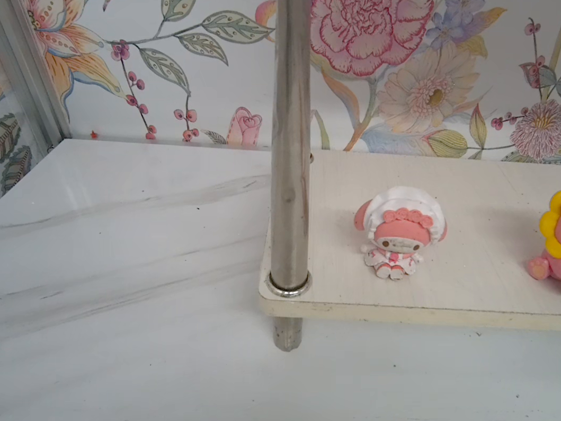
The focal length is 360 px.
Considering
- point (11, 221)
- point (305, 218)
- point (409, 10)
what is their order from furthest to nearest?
point (409, 10) → point (11, 221) → point (305, 218)

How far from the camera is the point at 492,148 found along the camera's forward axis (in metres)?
0.54

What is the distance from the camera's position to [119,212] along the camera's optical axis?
0.41m

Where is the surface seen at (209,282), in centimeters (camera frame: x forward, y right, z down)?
(33.0, -6.3, 6.3)

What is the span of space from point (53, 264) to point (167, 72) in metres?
0.29

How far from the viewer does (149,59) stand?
1.704 ft

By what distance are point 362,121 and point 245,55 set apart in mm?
184

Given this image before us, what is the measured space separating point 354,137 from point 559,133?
1.043 ft

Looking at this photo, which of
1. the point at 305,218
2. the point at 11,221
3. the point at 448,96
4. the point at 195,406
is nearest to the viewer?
the point at 305,218

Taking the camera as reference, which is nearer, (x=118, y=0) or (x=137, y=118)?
(x=118, y=0)

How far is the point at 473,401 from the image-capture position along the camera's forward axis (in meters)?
0.24

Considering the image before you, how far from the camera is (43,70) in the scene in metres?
0.53

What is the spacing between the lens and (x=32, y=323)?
0.976ft

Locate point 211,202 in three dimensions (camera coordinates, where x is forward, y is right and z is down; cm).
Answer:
(42.5, -7.8, -0.6)

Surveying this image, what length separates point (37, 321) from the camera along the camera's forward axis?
11.80 inches

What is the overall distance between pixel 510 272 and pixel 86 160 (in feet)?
1.63

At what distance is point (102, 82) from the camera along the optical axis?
21.37 inches

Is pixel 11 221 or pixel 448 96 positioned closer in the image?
pixel 11 221

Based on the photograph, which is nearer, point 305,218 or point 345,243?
point 305,218

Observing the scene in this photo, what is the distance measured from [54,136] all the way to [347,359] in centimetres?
52.6

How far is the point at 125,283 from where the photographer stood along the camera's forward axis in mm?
330

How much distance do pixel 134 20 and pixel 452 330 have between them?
0.50 m

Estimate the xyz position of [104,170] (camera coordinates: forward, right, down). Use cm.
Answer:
(47.6, -21.7, -4.4)
